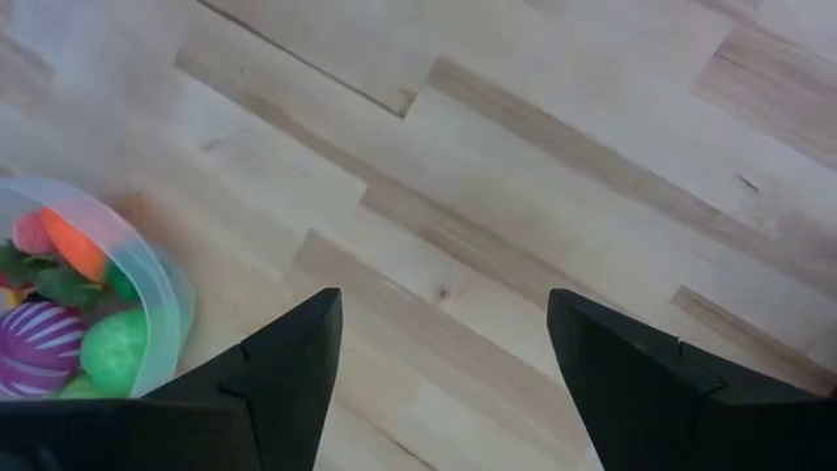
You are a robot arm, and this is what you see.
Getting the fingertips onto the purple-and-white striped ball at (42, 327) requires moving 241 millimeters left, 89 millimeters down and 126 millimeters forward.
